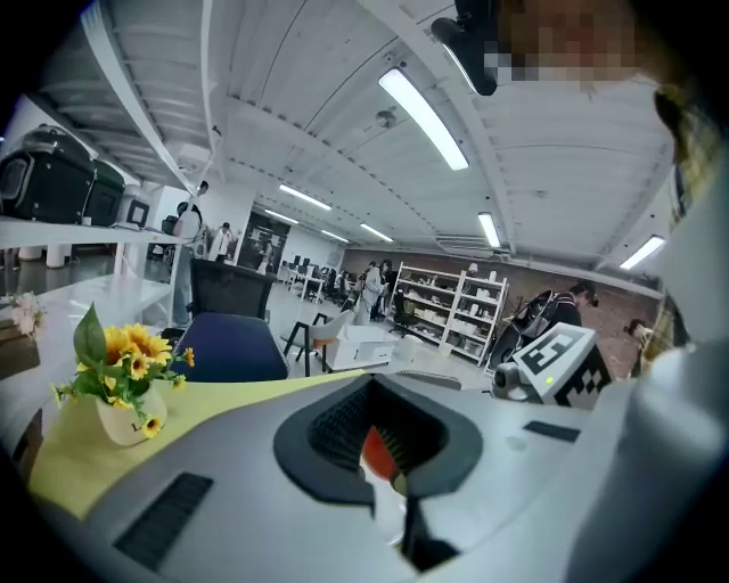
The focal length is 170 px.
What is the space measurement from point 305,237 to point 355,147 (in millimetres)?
3175

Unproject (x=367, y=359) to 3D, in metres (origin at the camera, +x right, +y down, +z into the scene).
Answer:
(0.000, 0.914, 2.142)

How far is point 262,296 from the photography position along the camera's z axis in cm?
94.2

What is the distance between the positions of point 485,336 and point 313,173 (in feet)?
15.942

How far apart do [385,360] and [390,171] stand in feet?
9.738

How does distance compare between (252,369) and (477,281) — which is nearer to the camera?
(252,369)

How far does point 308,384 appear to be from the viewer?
441mm

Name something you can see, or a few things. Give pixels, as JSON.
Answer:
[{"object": "apple", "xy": [377, 452]}]

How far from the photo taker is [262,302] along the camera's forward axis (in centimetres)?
96.4

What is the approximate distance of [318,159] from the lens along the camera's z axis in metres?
2.460

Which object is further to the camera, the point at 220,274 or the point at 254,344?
the point at 220,274

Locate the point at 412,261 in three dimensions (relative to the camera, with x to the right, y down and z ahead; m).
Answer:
(1.377, -0.848, 5.055)

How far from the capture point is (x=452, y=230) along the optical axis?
3783 mm

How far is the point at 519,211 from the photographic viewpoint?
81.18 inches

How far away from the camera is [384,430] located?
0.084 metres

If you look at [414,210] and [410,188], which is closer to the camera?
[410,188]

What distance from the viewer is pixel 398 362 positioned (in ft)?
8.590

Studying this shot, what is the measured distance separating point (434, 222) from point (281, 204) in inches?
172.24
